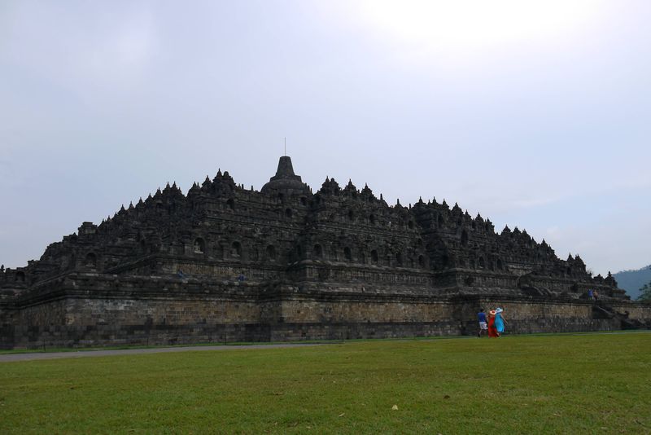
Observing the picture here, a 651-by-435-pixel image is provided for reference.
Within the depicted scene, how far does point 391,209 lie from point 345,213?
26.6 ft

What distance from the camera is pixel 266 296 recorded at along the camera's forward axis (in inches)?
1711

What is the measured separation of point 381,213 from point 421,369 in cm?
5169

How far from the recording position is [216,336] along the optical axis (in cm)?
3638

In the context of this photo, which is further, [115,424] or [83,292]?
[83,292]

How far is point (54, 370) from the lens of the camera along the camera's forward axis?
56.1 ft

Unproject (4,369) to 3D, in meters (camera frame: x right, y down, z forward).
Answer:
(-9.74, 4.60, 17.47)

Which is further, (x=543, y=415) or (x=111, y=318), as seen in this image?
(x=111, y=318)

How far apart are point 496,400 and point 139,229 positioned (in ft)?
173

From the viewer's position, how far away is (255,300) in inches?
1725

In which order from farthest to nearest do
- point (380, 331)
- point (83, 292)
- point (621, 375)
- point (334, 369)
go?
point (380, 331)
point (83, 292)
point (334, 369)
point (621, 375)

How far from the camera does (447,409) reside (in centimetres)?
969

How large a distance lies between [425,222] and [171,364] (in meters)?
57.2

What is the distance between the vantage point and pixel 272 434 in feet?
27.6

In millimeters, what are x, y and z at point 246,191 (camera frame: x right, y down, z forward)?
(-8086, -2612, 58688)

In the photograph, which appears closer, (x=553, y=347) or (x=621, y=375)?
(x=621, y=375)

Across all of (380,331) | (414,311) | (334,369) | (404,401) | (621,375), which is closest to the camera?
(404,401)

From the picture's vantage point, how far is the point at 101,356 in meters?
23.5

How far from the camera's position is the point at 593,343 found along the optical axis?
24.9 meters

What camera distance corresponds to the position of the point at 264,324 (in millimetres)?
37906

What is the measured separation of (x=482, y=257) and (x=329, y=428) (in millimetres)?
60336

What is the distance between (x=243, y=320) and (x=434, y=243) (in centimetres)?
3046

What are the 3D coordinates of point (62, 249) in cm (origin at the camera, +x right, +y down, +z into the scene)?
(-2809, 343, 6144)
